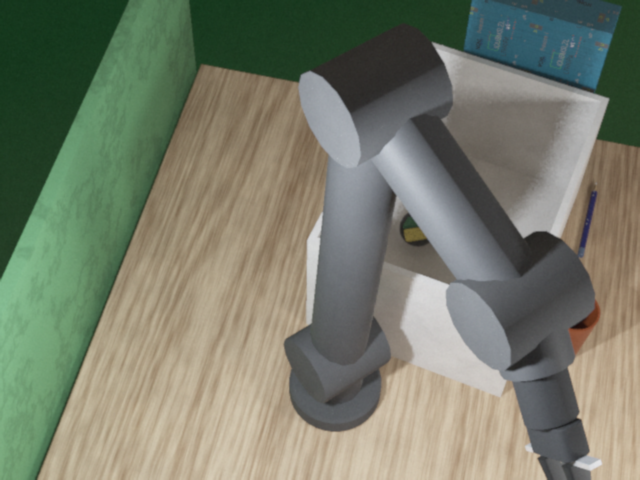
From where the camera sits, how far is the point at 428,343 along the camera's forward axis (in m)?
1.638

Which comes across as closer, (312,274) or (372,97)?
(372,97)

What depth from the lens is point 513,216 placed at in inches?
72.72

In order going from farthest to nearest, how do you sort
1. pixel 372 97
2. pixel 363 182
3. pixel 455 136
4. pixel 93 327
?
pixel 455 136
pixel 93 327
pixel 363 182
pixel 372 97

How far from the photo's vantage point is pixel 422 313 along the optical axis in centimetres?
158.2

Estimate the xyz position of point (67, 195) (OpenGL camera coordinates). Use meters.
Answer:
(-0.327, 0.058, -1.528)

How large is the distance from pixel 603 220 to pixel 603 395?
30.7cm

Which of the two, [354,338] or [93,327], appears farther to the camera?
[93,327]

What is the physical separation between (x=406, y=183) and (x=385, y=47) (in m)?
0.126

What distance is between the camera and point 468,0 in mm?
3334

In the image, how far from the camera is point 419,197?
3.598 feet

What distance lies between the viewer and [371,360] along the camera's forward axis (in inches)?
60.98

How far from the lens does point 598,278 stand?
1.789m

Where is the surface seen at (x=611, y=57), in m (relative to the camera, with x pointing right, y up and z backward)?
(0.796, 0.498, -3.221)

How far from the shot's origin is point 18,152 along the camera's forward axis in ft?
9.863

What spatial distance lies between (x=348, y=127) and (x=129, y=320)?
776 mm

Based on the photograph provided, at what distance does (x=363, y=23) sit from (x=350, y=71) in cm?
226.9

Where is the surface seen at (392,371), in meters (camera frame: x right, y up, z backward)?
(0.104, -0.189, -1.695)

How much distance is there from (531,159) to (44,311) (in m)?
0.794

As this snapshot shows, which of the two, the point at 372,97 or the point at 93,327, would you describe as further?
the point at 93,327

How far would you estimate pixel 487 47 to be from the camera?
1.734 meters

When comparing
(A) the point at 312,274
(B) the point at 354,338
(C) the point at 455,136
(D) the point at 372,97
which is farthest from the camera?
(C) the point at 455,136

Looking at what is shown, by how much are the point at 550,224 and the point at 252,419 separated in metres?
0.564
